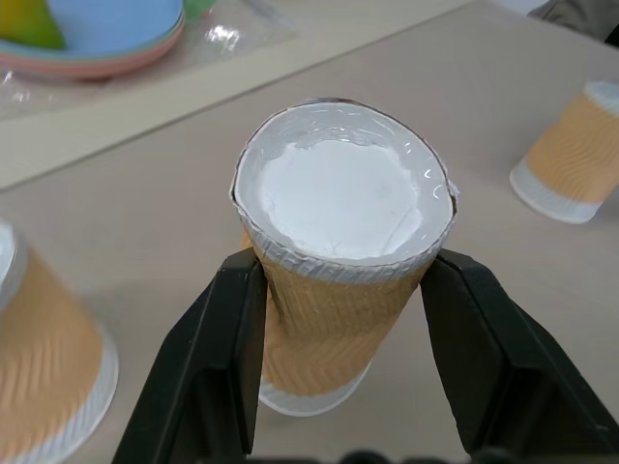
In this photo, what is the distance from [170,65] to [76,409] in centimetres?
32.1

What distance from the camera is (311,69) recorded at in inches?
15.96

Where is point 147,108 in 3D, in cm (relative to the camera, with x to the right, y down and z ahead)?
(-13.6, -10.5, 31.7)

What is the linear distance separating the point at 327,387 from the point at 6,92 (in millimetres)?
340

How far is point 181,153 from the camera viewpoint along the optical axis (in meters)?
0.285

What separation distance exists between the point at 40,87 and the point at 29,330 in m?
0.261

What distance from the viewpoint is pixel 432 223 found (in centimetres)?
8.8

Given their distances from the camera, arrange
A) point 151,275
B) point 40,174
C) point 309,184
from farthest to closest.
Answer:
1. point 40,174
2. point 151,275
3. point 309,184

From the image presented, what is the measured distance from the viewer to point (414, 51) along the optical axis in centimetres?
47.5

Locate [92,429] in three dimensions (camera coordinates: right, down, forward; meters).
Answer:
(-0.092, 0.082, 0.158)

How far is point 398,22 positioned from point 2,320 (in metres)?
0.579

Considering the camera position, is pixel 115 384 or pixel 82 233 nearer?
pixel 115 384

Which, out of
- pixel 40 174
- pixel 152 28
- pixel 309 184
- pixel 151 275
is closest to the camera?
pixel 309 184

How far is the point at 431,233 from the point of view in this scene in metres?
0.085

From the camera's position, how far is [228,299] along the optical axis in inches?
2.94

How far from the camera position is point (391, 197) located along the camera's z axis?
9.5 centimetres

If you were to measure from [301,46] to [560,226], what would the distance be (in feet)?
1.080

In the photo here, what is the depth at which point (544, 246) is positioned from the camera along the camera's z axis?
27.1 centimetres

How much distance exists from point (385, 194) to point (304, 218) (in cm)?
2.2

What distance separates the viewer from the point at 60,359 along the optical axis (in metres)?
0.147

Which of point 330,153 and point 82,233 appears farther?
point 82,233

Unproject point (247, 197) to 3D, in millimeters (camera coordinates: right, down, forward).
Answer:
(-15, -9, 90)

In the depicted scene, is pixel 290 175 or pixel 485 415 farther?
pixel 290 175
